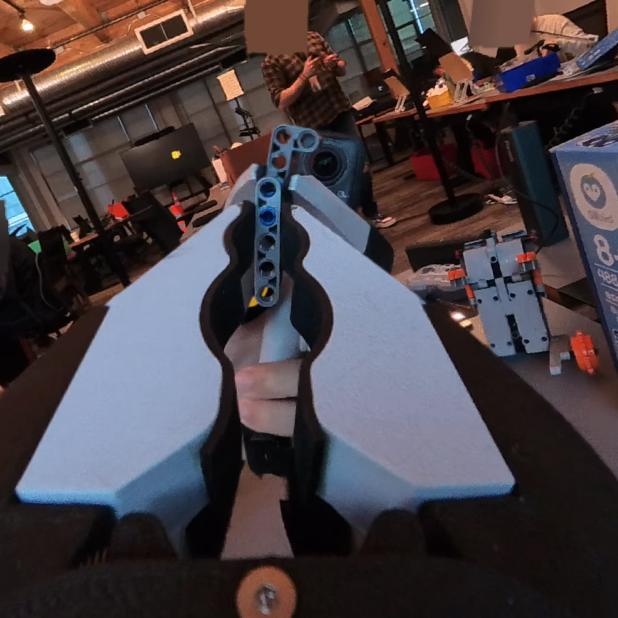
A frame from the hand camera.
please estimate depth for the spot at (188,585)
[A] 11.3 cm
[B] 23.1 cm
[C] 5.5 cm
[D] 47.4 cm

C

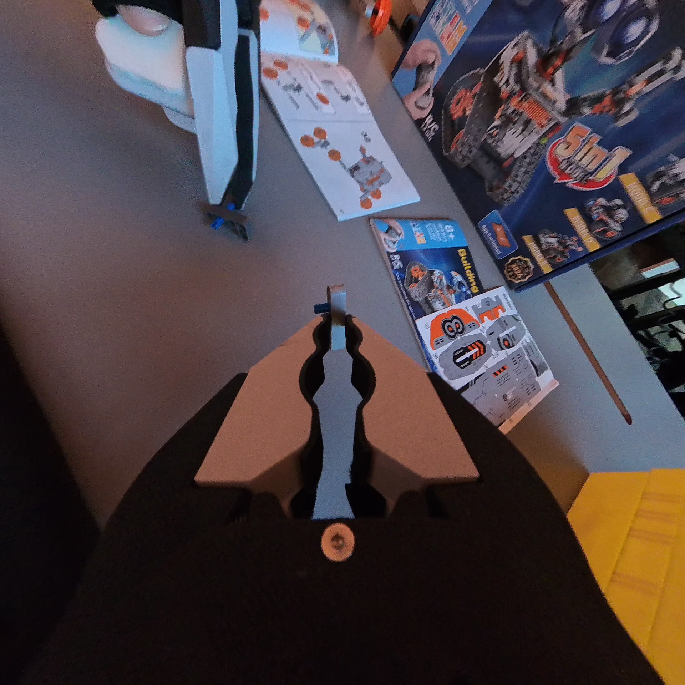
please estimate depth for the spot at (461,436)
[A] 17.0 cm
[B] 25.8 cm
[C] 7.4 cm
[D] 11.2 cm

C

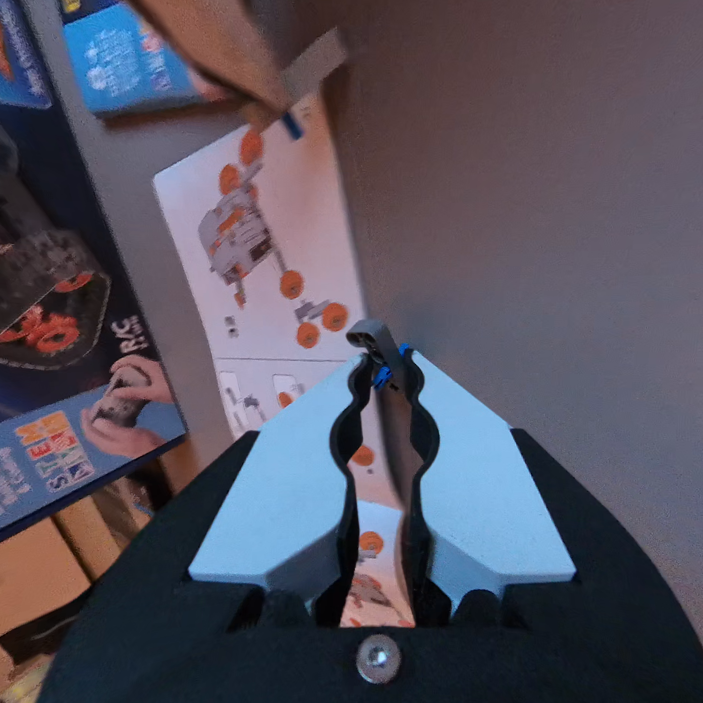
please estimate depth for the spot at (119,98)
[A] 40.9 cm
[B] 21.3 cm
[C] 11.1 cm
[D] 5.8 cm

B

